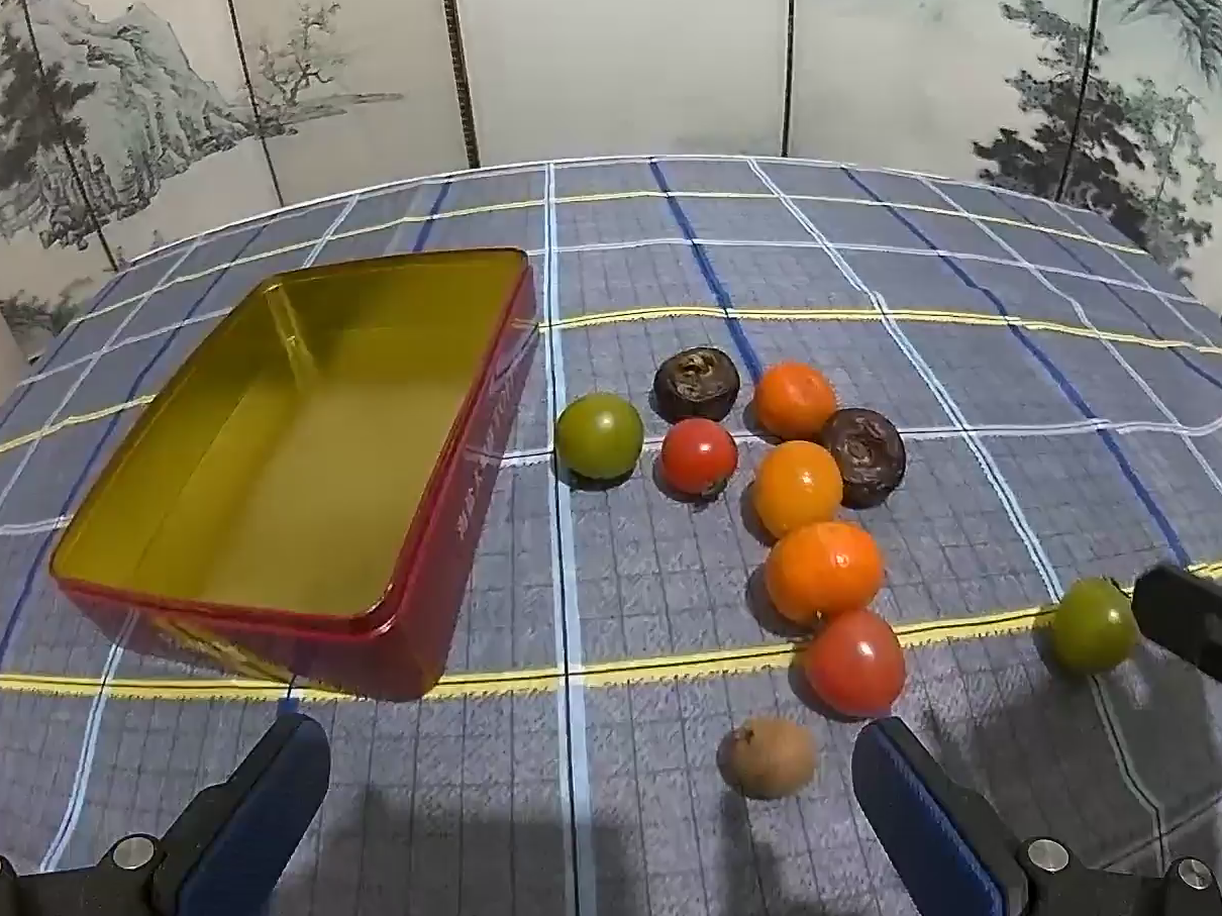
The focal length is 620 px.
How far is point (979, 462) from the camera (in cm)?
25.6
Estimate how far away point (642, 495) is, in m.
0.255
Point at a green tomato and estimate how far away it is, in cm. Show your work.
Pixel: (599, 435)
Edges: (599, 392), (599, 487)
Size in pixels = 487 - 392 = 95 px
Real size ~ 3.8 cm
Distance = focal length * real size / size in pixels = 620 * 3.8 / 95 = 24.8 cm
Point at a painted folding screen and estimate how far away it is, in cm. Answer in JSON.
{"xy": [637, 6], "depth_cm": 64.5}
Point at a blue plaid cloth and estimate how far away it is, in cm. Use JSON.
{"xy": [940, 279], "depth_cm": 37.5}
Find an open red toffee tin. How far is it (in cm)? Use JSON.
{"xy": [304, 450], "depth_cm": 28.8}
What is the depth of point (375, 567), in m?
0.239
